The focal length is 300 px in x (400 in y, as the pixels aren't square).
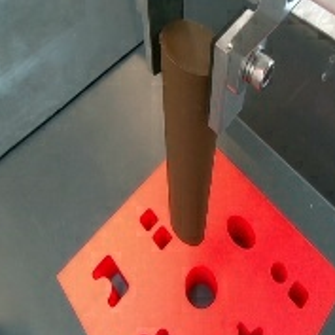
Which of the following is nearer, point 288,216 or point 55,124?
point 288,216

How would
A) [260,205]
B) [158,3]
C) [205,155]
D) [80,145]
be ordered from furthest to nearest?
1. [80,145]
2. [260,205]
3. [205,155]
4. [158,3]

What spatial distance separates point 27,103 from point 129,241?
0.278m

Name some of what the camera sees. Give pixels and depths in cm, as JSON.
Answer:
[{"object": "peg", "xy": [186, 141], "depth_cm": 15.9}]

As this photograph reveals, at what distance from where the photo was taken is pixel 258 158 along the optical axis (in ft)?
1.477

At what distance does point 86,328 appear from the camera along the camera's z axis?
321mm

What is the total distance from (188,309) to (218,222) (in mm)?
85

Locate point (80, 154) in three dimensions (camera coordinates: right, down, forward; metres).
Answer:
(-0.140, -0.016, 0.478)

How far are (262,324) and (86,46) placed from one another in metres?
0.439

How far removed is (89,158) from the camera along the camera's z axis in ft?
1.556

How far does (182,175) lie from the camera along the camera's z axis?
7.10 inches

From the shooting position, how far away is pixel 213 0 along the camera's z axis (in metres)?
0.424

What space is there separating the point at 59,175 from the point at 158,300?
0.762 feet

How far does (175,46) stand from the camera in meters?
0.136

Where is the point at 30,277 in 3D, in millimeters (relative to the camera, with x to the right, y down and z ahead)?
(-181, 109, 402)

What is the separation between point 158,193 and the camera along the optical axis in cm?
38.1

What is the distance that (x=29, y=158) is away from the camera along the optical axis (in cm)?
48.4

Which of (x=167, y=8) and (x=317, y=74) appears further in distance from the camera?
(x=317, y=74)
